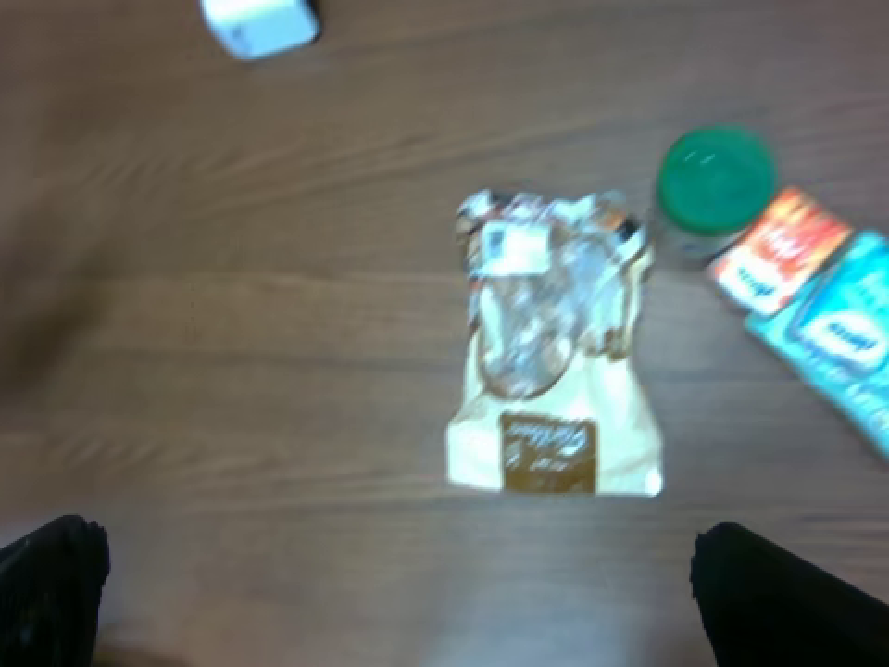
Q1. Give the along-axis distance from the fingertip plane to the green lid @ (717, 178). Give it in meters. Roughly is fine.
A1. 0.29 m

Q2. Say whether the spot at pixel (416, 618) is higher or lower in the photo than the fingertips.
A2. lower

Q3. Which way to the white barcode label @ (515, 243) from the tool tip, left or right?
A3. right

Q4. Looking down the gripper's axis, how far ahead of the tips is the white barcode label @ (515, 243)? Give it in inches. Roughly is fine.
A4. 14 in

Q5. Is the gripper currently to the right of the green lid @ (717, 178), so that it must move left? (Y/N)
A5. N

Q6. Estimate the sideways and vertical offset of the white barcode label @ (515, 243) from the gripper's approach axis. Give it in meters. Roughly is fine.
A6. right by 0.07 m, down by 0.05 m

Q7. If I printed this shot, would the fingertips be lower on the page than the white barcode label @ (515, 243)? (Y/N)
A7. Y

